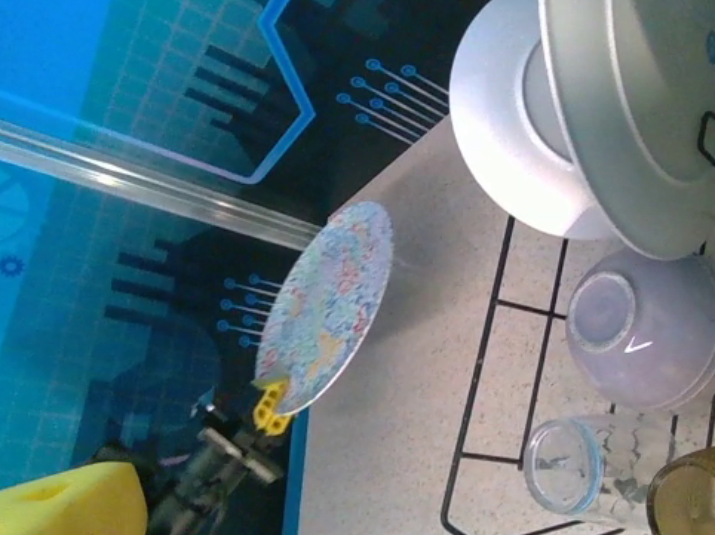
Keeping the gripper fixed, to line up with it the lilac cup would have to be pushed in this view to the left.
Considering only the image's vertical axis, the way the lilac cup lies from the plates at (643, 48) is down.
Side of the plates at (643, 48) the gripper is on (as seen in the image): left
